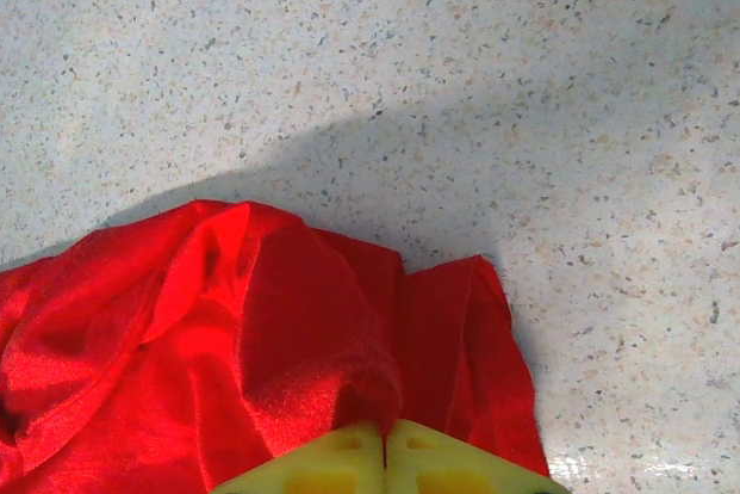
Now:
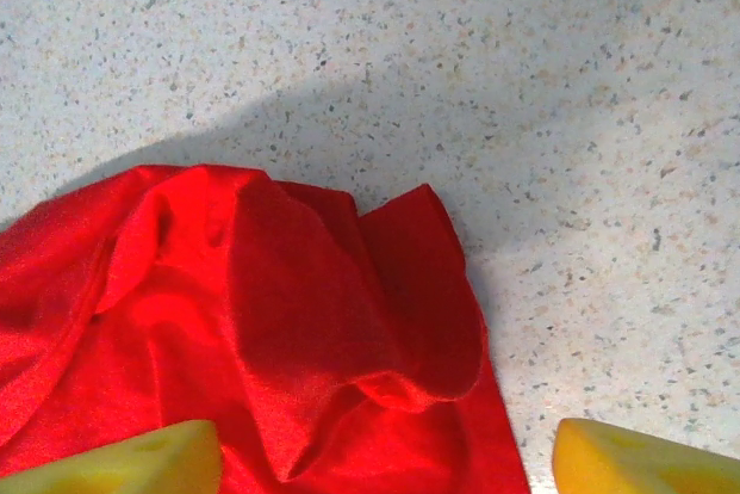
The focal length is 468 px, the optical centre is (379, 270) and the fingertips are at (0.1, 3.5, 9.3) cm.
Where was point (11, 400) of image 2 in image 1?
[55, 422]
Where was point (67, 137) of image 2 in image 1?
[121, 168]
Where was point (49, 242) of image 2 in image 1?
[102, 273]
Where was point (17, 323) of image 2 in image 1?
[67, 349]
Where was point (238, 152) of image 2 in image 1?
[289, 194]
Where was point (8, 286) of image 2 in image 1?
[60, 315]
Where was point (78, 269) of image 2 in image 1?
[128, 299]
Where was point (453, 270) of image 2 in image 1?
[495, 325]
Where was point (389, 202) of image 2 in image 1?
[438, 255]
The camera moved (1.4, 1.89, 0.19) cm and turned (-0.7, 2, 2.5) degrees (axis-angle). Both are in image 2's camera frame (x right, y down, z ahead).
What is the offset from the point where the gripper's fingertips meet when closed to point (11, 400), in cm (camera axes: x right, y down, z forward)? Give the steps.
Match in image 1: (55, 422)
Lens distortion: small
Without the rotation = (55, 422) rotated by (0.7, -2, -2.5) degrees = (39, 434)
Shift in y = 434 - 400 = 34 px
Pixels from centre = 434 - 270 = 164 px
Depth = (focal length · move down - pixels from centre · move ahead) / shift = (468 · 1.89 - 164 · 0.19) / 34 = (884.52 - 31.16) / 34 = 853.36 / 34 = 25.1 cm
Right of the camera ≈ -20.0 cm
Down from the camera ≈ 7.0 cm
From the fingertips = (right, down, depth) - fingertips = (-20.0, 7.0, 25.1) - (0.1, 3.5, 9.3) = (-20.1, 3.5, 15.8) cm
Between the fingers? no
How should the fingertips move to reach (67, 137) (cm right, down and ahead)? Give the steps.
Match in image 1: (121, 168)
Lens distortion: small
Without the rotation = (121, 168) rotated by (0.7, -2, -2.5) degrees = (94, 172)
Shift in y = 172 - 137 = 35 px
Pixels from centre = 172 - 270 = -98 px
Depth = (focal length · move down - pixels from centre · move ahead) / shift = (468 · 1.89 - (-98) · 0.19) / 35 = (884.52 - (-18.62)) / 35 = 903.14 / 35 = 25.8 cm
Right of the camera ≈ -17.4 cm
Down from the camera ≈ -7.4 cm
From the fingertips = (right, down, depth) - fingertips = (-17.4, -7.4, 25.8) - (0.1, 3.5, 9.3) = (-17.5, -10.9, 16.5) cm
Between the fingers? no
